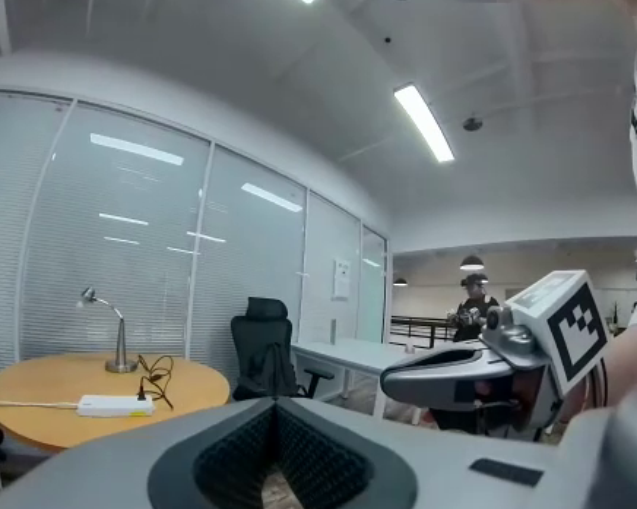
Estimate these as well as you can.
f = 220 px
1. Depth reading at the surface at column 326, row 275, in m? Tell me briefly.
That's 2.49 meters.
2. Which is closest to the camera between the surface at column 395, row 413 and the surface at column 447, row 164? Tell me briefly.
The surface at column 395, row 413 is closer to the camera.
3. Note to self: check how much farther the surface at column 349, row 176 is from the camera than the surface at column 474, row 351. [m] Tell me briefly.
3.09 meters farther.
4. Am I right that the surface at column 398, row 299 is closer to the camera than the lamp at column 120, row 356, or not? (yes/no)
No.
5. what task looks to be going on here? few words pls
operating a hand-held gripper
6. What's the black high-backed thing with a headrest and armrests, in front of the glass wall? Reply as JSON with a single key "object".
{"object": "office chair"}
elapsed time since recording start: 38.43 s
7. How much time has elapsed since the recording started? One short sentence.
38.43 s have elapsed since the recording started.
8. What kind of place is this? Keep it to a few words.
office with glass partitions
